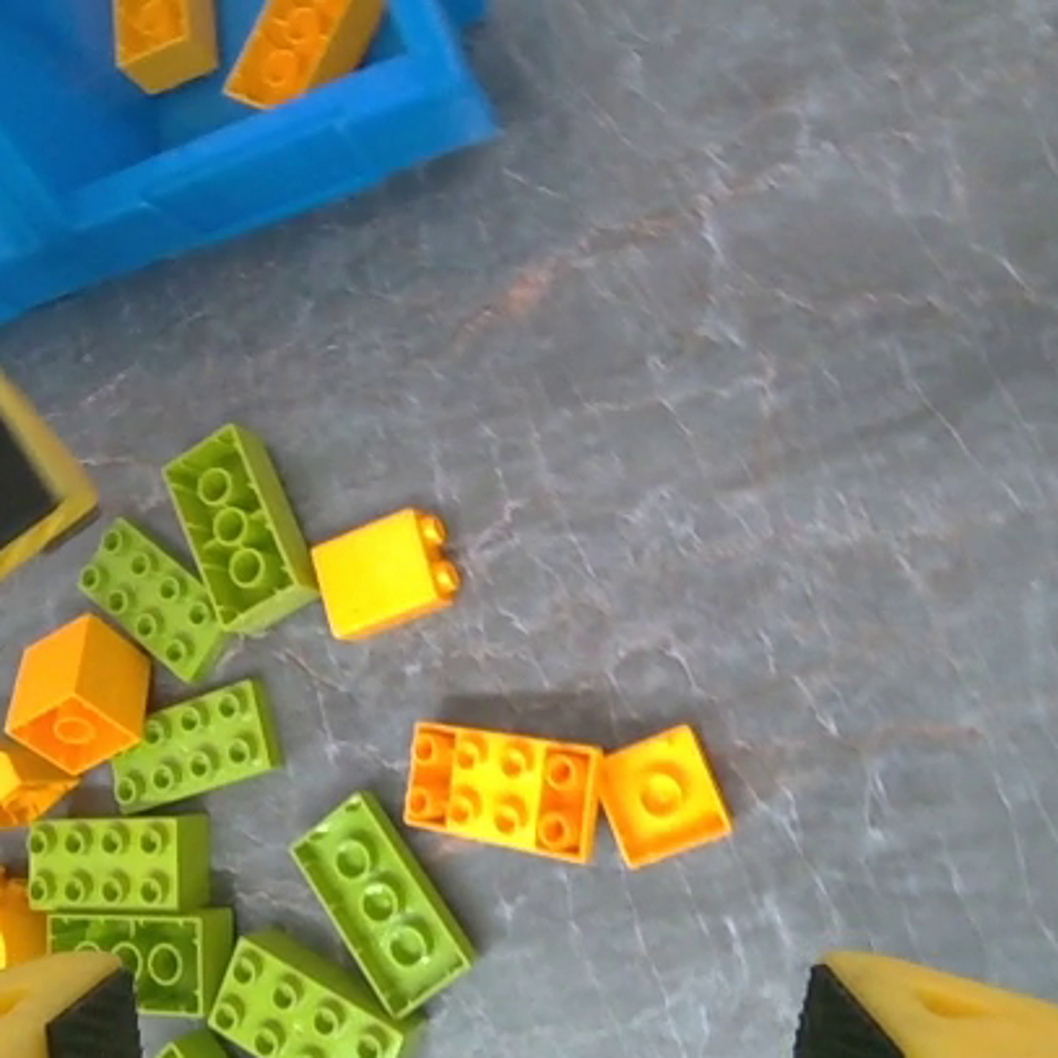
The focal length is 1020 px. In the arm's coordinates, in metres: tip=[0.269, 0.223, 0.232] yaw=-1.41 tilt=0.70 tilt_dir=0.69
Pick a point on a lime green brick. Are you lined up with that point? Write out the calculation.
Lime green brick: at (136, 583)
Where the gripper would land if lowered vertically: (759, 830)
Gap right in the picture ≈ -0.214 m
Gap up in the picture ≈ 0.082 m
Picture right, in the arm's axes = (cos(yaw), sin(yaw)) = (cos(-1.41), sin(-1.41)) = (0.160, -0.987)
Picture up, in the arm's axes = (-sin(yaw), cos(yaw)) = (0.987, 0.160)
Move = gap right × picture right + gap up × picture up = -0.214 × (0.160, -0.987) + 0.082 × (0.987, 0.160) = (0.047, 0.224) m
Target = tip + move = (0.269, 0.223) + (0.047, 0.224) = (0.316, 0.447) m
Distance to move = √(0.047² + 0.224²) = 0.229 m
Lined up (within 0.02 m)? 0.229 ≥ 0.02, so no
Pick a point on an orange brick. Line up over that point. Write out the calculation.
Orange brick: at (656, 786)
Where the gripper would land if lowered vertically: (759, 830)
Gap right in the picture ≈ -0.027 m
Gap up in the picture ≈ 0.013 m
Picture right, in the arm's axes = (cos(yaw), sin(yaw)) = (cos(-1.41), sin(-1.41)) = (0.160, -0.987)
Picture up, in the arm's axes = (-sin(yaw), cos(yaw)) = (0.987, 0.160)
Move = gap right × picture right + gap up × picture up = -0.027 × (0.160, -0.987) + 0.013 × (0.987, 0.160) = (0.009, 0.029) m
Target = tip + move = (0.269, 0.223) + (0.009, 0.029) = (0.278, 0.252) m
Distance to move = √(0.009² + 0.029²) = 0.030 m
Lined up already (within 0.02 m)? 0.030 ≥ 0.02, so no
